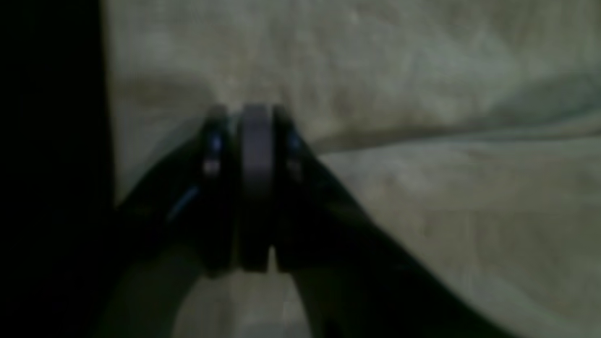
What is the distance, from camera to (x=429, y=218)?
0.456ft

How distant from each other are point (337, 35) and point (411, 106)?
0.110 ft

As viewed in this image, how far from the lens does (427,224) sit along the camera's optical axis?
0.14 metres

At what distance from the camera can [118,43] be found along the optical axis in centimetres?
11.5

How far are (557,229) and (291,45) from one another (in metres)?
0.11

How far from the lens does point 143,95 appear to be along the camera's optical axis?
11.8 centimetres

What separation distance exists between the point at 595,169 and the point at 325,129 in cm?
9.4

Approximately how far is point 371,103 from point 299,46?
30 millimetres

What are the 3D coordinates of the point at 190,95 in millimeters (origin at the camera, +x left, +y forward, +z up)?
(35, 120, 23)

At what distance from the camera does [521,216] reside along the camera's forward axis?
147mm

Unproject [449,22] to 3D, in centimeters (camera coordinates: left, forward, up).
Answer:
(-4.8, 13.4, 4.8)

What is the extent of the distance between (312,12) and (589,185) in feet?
0.36

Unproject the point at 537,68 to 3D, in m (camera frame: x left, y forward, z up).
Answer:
(-0.079, 0.143, 0.034)

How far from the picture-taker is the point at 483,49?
138 mm

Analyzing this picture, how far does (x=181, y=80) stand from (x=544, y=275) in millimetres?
142

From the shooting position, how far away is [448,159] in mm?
136

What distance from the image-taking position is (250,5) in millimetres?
119

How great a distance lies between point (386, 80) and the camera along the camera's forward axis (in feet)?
0.43
